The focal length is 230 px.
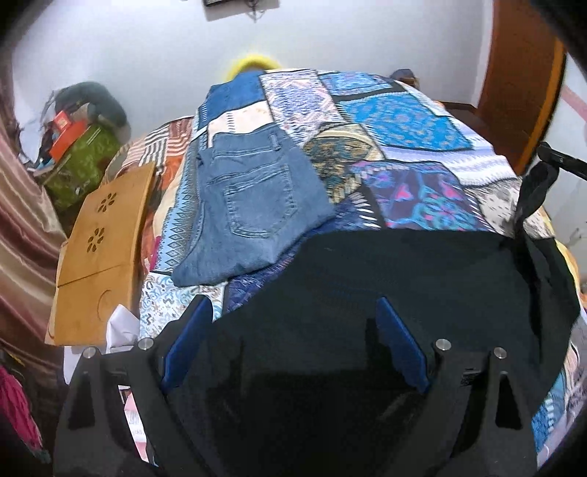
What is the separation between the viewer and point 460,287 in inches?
5.56

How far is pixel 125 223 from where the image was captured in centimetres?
42.4

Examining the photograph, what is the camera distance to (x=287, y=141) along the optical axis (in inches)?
15.67

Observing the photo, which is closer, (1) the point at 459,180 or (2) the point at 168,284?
(2) the point at 168,284

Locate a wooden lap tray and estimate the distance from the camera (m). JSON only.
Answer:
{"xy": [103, 250], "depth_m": 0.386}

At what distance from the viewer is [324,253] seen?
7.71 inches

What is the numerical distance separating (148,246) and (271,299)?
1.259 feet

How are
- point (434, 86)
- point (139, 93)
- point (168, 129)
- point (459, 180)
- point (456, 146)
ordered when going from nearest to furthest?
point (459, 180)
point (456, 146)
point (168, 129)
point (139, 93)
point (434, 86)

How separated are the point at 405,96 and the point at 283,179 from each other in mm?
450

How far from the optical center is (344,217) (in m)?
0.252

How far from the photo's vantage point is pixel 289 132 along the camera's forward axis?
466mm

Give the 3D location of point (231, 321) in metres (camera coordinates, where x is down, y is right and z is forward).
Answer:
(0.080, -0.060, 0.198)

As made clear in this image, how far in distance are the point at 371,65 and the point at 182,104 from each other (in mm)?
1316

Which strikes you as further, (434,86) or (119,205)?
(434,86)

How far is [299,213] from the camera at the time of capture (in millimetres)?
305

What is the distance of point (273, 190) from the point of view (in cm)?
35.4

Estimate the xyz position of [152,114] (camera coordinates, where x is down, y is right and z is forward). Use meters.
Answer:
(-0.795, -0.921, 1.092)

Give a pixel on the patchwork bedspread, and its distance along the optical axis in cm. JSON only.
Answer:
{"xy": [404, 121], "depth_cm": 41.8}

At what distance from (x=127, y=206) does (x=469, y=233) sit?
2.193 feet
